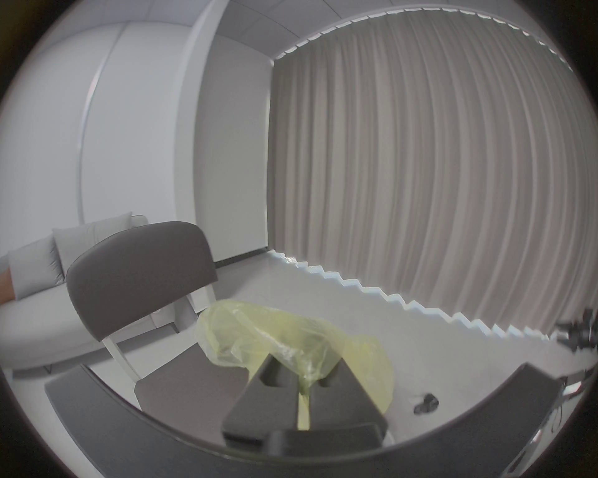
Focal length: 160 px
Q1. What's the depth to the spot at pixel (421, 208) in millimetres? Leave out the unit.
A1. 1046

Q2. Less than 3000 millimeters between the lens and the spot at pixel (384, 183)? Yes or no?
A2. yes

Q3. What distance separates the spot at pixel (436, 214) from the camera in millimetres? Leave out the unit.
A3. 954

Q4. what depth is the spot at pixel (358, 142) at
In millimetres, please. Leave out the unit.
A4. 1189

